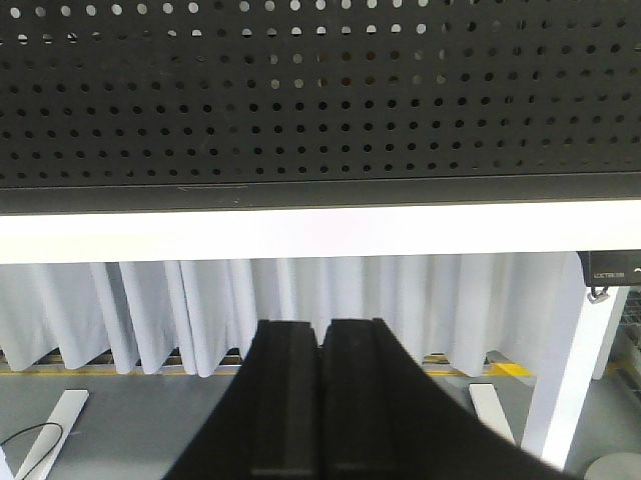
pixel 185,339 depth (from camera) (feet)	4
shallower of pixel 238,317 and pixel 18,181	pixel 18,181
pixel 69,307 depth value (feet)	4
closer to viewer pixel 48,311 vs pixel 71,163	pixel 71,163
